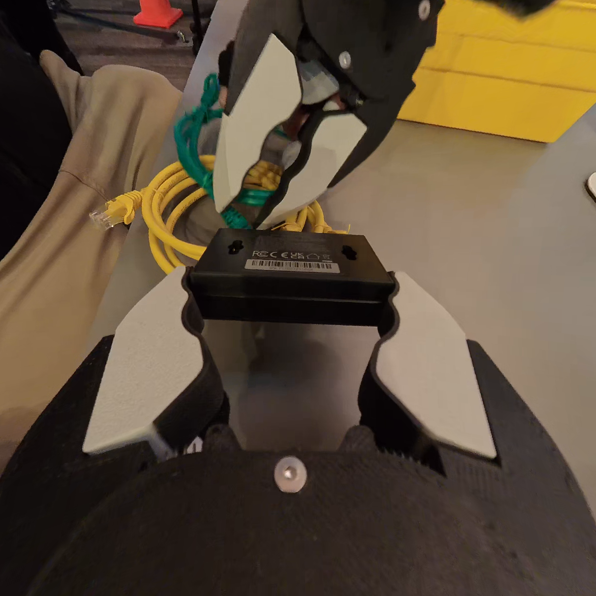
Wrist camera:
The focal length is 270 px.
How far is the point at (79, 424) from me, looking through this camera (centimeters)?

6.0 cm

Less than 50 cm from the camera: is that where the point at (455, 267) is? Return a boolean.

true

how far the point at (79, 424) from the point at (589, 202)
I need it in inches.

15.1 in

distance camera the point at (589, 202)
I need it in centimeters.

25.1 cm

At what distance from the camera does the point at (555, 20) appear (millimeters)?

205 mm

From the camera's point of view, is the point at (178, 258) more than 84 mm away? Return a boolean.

true

